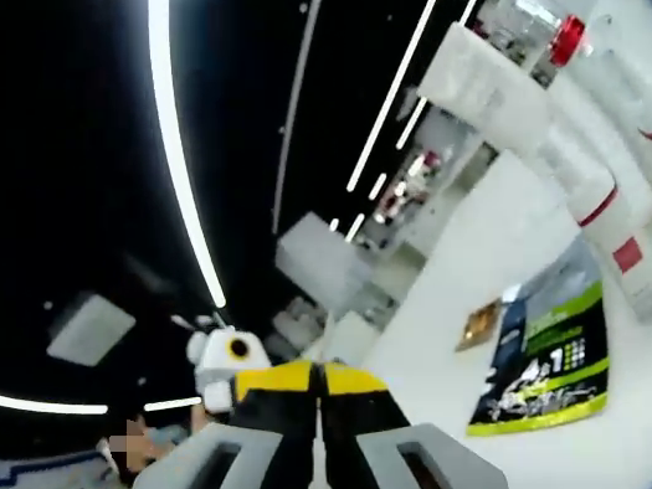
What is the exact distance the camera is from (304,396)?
7.9 centimetres

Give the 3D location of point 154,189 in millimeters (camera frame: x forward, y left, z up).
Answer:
(2114, 1646, 539)

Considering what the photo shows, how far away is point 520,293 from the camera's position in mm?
209

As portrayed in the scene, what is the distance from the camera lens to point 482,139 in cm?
180.9

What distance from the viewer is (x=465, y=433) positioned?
0.144 m

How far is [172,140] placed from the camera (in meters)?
1.642

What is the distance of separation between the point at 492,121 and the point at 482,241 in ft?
1.242

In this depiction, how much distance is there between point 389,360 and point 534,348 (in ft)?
1.166

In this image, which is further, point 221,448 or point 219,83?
point 219,83

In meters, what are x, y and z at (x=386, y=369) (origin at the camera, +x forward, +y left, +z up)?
(0.434, -0.112, -0.227)

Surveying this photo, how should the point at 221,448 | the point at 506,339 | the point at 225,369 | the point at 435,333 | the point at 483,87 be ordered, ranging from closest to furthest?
the point at 221,448
the point at 483,87
the point at 506,339
the point at 225,369
the point at 435,333

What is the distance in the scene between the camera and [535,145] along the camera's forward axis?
0.365 feet

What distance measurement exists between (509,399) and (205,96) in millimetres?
2708

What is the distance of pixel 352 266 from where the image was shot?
156.05 inches

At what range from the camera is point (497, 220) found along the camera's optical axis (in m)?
0.423

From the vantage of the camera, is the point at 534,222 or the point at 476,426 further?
the point at 534,222

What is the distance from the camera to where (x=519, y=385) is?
12.8cm

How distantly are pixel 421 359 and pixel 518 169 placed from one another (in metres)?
0.460

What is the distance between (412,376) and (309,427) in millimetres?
305

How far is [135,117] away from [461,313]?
2379 mm

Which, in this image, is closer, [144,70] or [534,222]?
[534,222]

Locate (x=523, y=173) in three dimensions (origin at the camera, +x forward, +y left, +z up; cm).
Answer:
(41.1, -40.2, 14.6)

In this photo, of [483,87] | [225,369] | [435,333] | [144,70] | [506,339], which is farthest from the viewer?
[144,70]
